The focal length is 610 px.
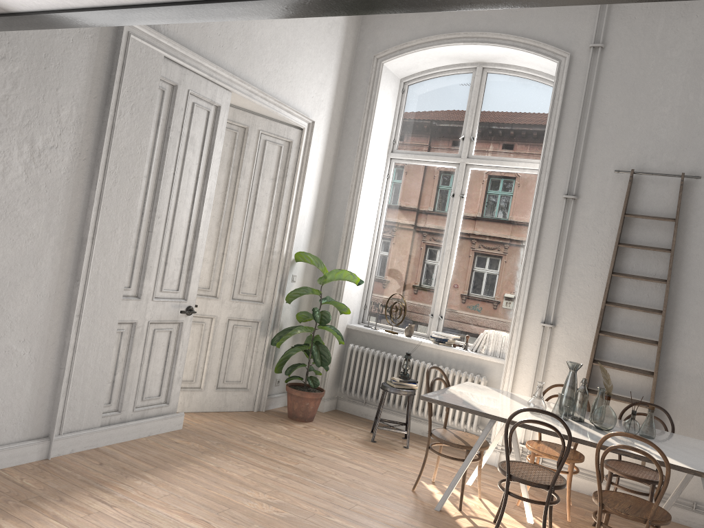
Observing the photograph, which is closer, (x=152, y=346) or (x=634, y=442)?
(x=634, y=442)

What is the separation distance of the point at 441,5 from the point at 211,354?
4332 mm

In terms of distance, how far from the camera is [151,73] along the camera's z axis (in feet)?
13.9

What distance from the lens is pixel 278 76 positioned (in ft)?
18.0

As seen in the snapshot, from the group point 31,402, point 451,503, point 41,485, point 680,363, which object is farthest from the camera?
point 680,363

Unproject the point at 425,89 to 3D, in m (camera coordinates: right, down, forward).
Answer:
(0.82, -1.99, 6.74)

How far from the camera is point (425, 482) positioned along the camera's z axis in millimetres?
4789

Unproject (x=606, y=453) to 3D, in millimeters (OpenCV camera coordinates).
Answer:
(1485, 1073, 3554)

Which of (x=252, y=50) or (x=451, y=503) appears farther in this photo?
(x=252, y=50)

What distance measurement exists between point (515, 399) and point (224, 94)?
3347 millimetres

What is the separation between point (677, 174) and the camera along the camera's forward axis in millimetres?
5073

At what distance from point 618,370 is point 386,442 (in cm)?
215

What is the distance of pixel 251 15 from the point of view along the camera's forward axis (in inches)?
91.0

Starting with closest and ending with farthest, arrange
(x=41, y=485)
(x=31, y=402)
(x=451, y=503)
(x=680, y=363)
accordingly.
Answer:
(x=41, y=485)
(x=31, y=402)
(x=451, y=503)
(x=680, y=363)

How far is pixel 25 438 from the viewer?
3835 millimetres

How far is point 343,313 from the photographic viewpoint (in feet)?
20.6

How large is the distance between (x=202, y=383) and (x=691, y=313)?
4.25 m

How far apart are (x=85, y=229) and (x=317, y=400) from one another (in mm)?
2861

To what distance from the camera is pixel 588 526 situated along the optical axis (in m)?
4.44

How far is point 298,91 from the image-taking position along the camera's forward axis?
228 inches

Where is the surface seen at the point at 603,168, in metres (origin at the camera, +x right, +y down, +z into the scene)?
(2.20, -0.88, 5.35)

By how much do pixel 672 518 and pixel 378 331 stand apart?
3088mm

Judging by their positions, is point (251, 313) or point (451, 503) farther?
point (251, 313)
